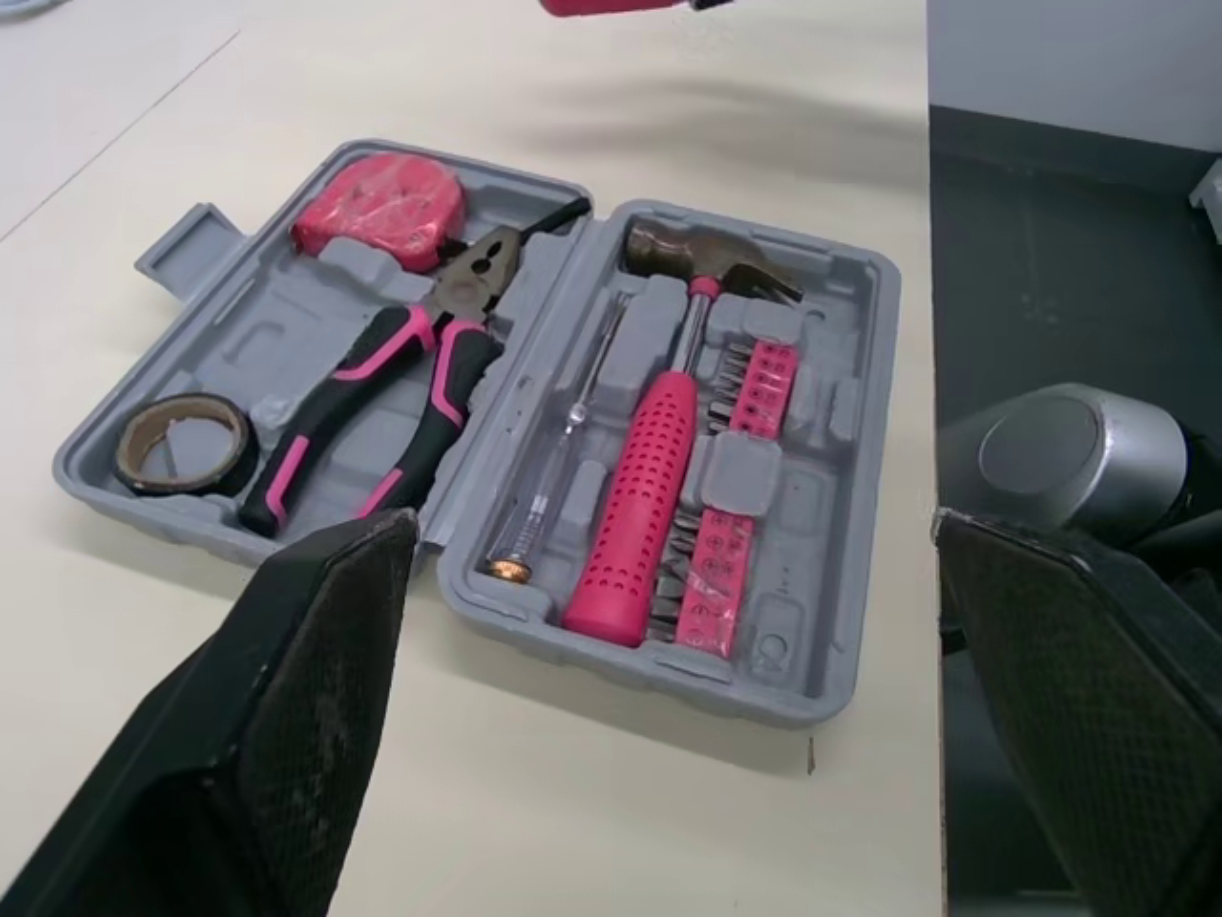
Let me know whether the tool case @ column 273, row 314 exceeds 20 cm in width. No.
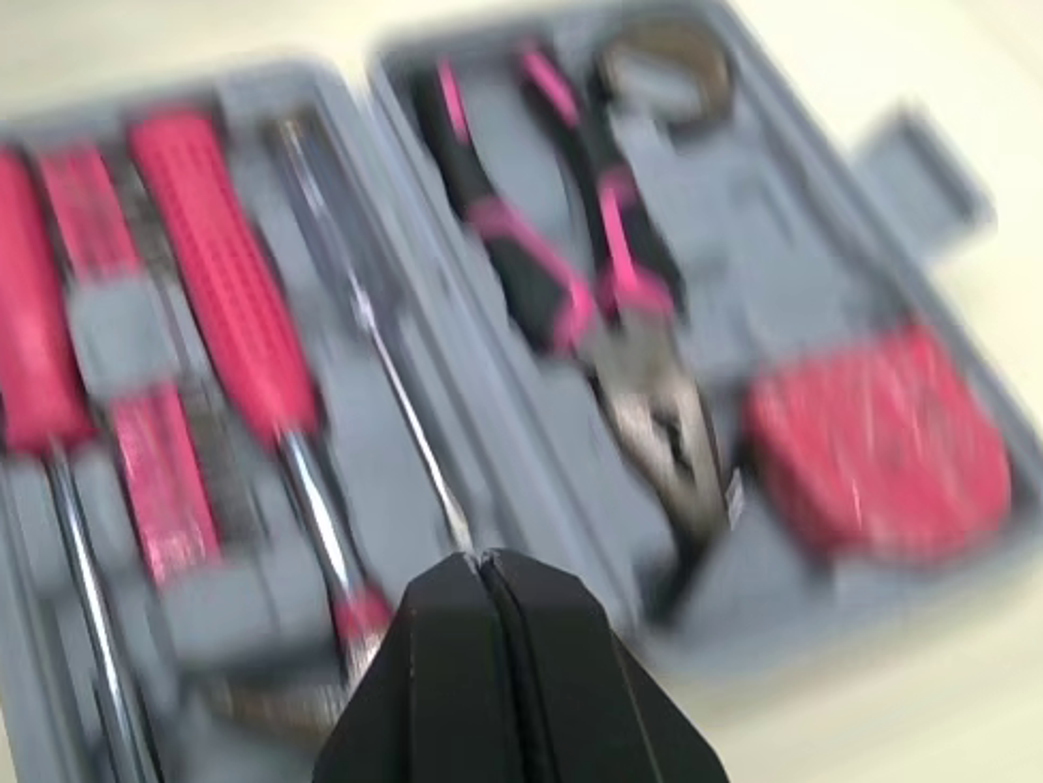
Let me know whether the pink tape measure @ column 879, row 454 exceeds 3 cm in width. Yes.
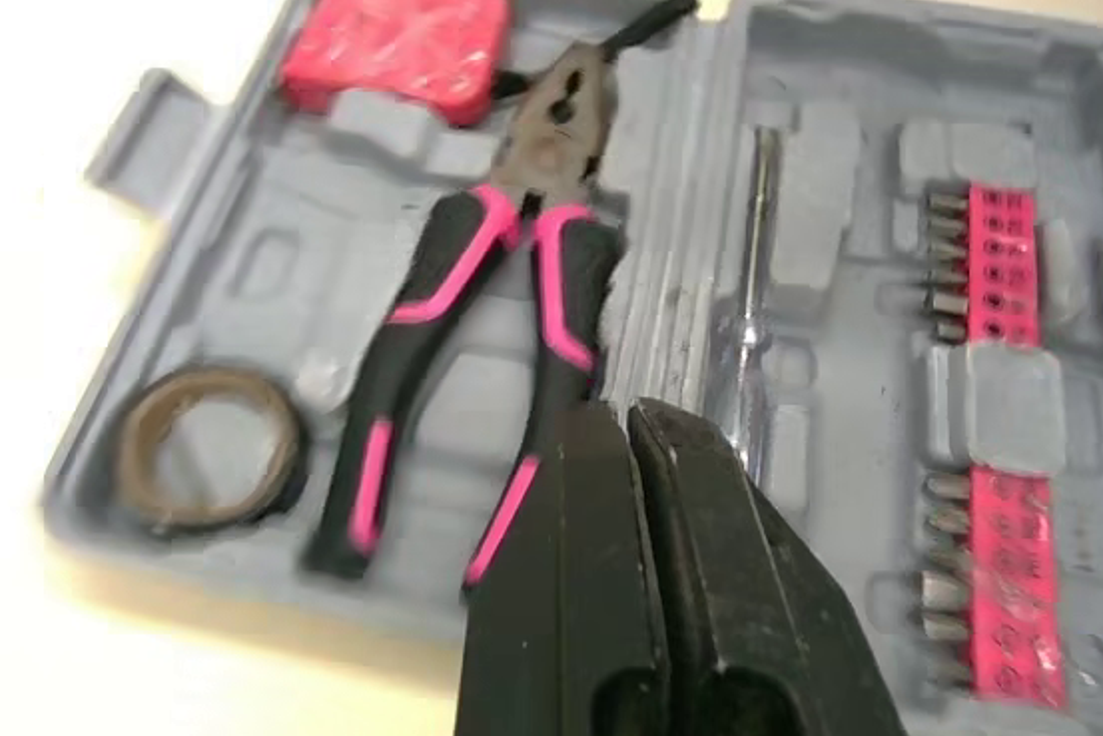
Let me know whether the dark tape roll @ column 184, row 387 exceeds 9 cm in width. No.
